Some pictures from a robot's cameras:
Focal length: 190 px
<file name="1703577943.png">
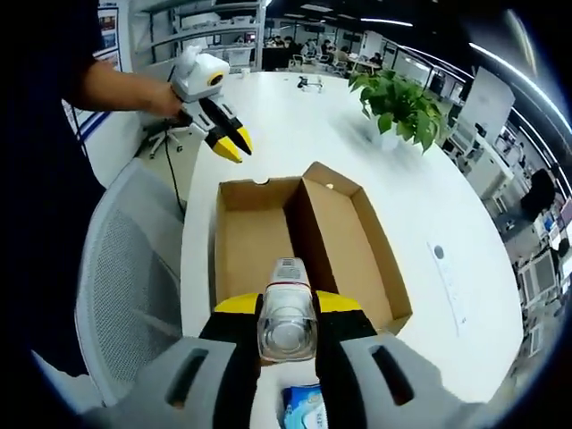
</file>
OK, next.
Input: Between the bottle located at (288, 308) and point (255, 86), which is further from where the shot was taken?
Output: Point (255, 86).
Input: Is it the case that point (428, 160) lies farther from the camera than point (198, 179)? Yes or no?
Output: Yes.
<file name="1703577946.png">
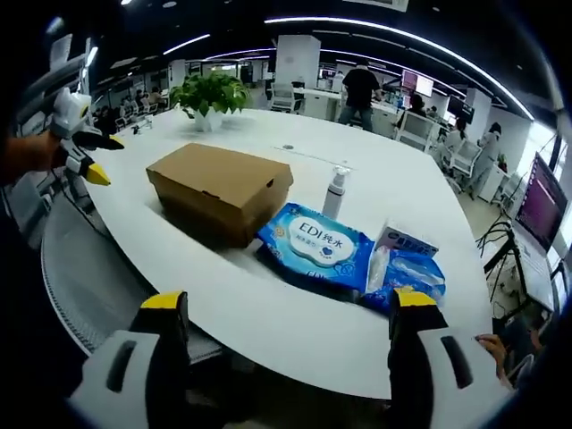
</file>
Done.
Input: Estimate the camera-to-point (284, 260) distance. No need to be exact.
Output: Around 27 cm.
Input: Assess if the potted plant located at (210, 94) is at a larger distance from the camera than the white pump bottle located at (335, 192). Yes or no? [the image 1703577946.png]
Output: Yes.
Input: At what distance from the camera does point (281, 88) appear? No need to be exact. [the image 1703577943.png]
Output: Around 96 cm.
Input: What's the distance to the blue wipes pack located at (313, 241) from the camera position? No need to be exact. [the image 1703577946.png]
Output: Around 29 cm.
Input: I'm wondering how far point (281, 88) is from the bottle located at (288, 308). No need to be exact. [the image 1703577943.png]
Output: Around 118 cm.
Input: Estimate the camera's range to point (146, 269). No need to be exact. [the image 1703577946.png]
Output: Around 25 cm.
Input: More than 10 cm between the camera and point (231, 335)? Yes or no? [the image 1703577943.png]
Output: No.
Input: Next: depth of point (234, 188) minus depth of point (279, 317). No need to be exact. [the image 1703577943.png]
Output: Around 26 cm.
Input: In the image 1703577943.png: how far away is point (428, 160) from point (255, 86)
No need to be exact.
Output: Around 104 cm.
